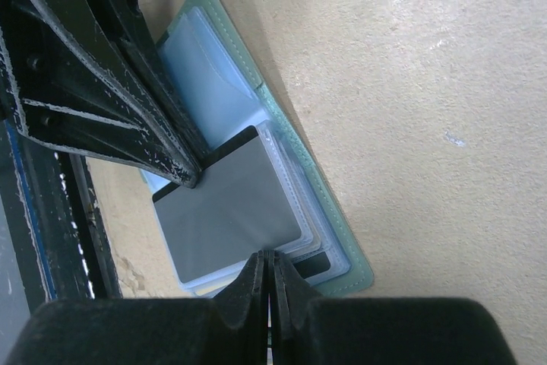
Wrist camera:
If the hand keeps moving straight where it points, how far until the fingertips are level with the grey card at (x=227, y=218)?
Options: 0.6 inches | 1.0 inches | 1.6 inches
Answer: 1.0 inches
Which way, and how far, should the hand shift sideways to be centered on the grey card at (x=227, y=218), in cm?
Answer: 2.0 centimetres to the left
